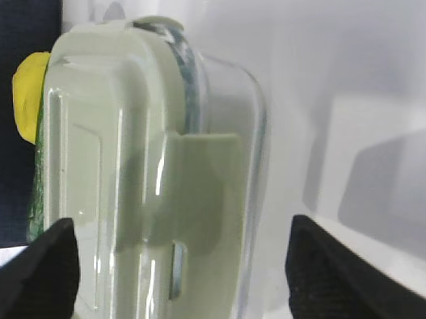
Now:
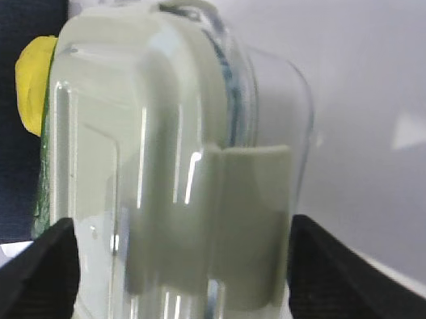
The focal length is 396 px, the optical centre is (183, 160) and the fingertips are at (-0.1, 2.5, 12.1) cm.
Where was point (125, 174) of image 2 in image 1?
[107, 164]
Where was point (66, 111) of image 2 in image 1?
[58, 114]
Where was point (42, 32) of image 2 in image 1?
[37, 49]
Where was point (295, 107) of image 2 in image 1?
[249, 107]
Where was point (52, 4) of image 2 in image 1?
[47, 24]
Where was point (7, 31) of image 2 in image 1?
[6, 48]
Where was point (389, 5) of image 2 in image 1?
[322, 18]
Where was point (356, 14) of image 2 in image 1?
[298, 27]
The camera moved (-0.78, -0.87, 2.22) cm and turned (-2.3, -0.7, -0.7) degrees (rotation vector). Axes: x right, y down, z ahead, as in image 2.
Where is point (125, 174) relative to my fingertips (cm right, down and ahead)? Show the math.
Same point in image 1: (107, 164)
Lens distortion: small
With the camera's turn undone = (107, 164) rotated by (2.3, 0.7, 0.7) degrees = (112, 147)
Parallax in y = 147 - 174 = -27 px
Pixels from centre = 147 - 160 = -13 px
Depth = (focal length × move down - pixels from centre × move ahead) / parallax = (396 × (-0.87) - (-13) × 2.22) / (-27) = (-344.52 - (-28.86)) / (-27) = -315.66 / (-27) = 11.7 cm
Right of the camera = (x - centre x) × depth / focal length = (125 - 183) × 11.7 / 396 = -1.7 cm
Down from the camera = (y - centre y) × depth / focal length = (174 - 160) × 11.7 / 396 = 0.4 cm
Offset = (right, down, depth) - fingertips = (-1.7, 0.4, 11.7) - (-0.1, 2.5, 12.1) = (-1.6, -2.1, -0.4) cm
Would closing now pinch that exact spot? no
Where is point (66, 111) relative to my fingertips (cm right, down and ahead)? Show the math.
Same point in image 1: (58, 114)
Lens distortion: small, but the parallax is too slight for a reliable depth
Estimated depth ≈ 14.7 cm
Right of the camera = (x - centre x) × depth / focal length = (66 - 183) × 14.7 / 396 = -4.3 cm
Down from the camera = (y - centre y) × depth / focal length = (111 - 160) × 14.7 / 396 = -1.8 cm
Offset = (right, down, depth) - fingertips = (-4.3, -1.8, 14.7) - (-0.1, 2.5, 12.1) = (-4.2, -4.3, 2.6) cm
Would closing now pinch that exact spot? no
